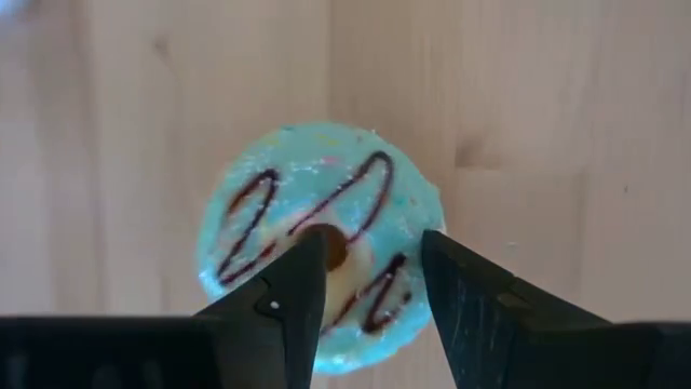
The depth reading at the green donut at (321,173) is one hundred seven millimetres.
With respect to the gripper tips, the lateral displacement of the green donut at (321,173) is eighteen millimetres to the left.
